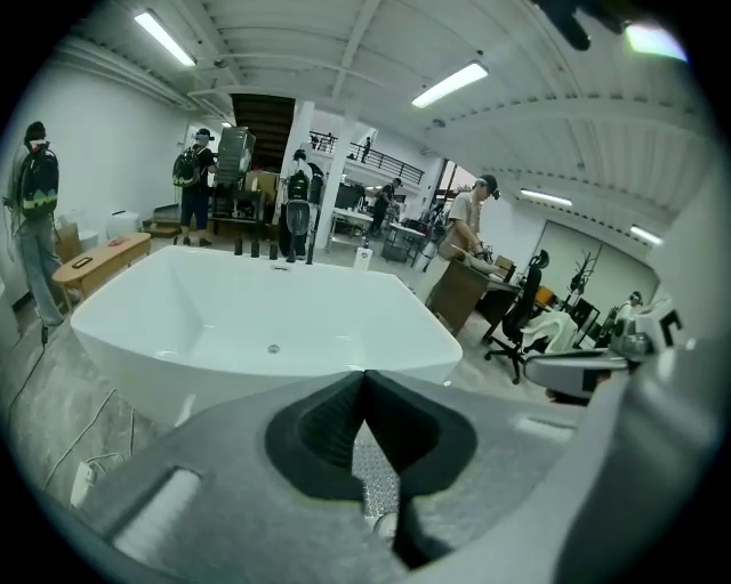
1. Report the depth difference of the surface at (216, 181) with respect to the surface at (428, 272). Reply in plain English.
0.30 m more distance.
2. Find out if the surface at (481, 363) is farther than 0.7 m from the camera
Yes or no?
Yes.
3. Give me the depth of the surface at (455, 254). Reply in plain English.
Depth: 1.46 m.
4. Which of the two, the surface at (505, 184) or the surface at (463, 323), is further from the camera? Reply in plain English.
The more distant is the surface at (505, 184).
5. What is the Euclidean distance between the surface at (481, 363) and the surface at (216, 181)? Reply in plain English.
Around 4.38 m.
